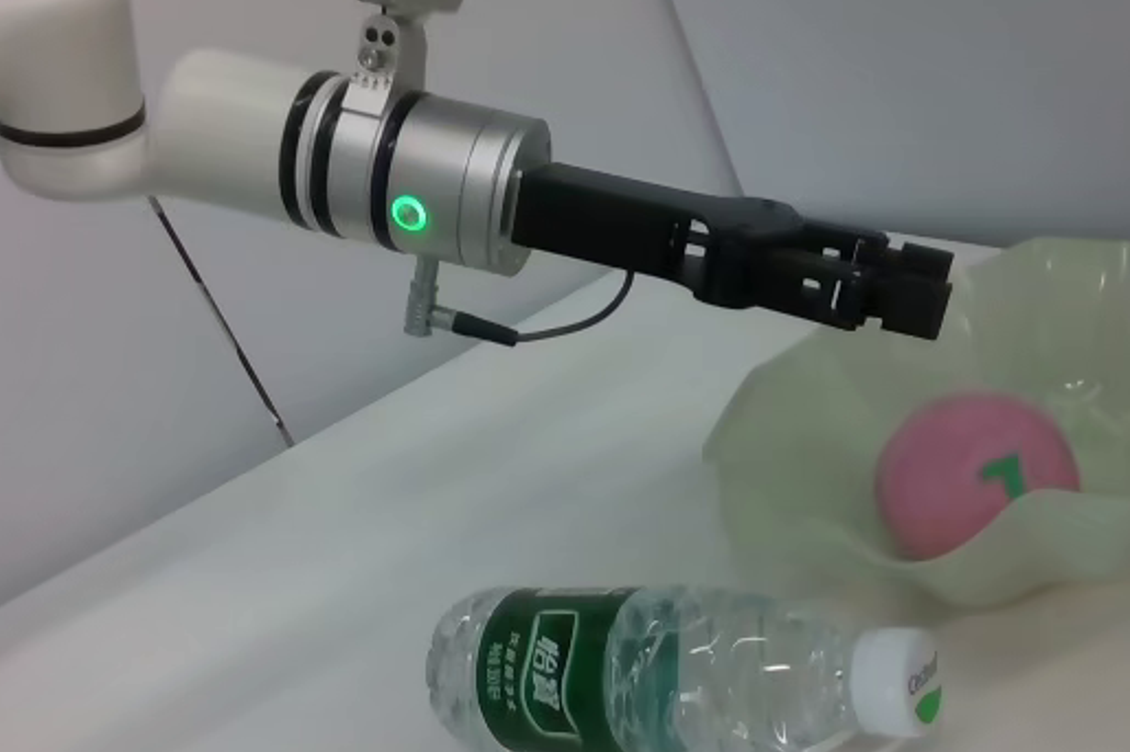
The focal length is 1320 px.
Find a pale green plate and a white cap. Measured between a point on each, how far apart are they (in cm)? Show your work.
Pale green plate: pixel (1124, 334), depth ≈ 53.3 cm
White cap: pixel (896, 685), depth ≈ 38.6 cm
Gap across the image ≈ 17.2 cm
Depth gap = 53.3 − 38.6 = 14.7 cm
Straight-line distance = √(gap across the image² + depth gap²) = √(17.2² + 14.7²) = 22.6 cm
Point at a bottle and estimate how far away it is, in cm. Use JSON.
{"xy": [690, 682], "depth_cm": 41.4}
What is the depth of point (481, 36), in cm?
87.6
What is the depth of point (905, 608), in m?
0.48
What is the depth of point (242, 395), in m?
0.89
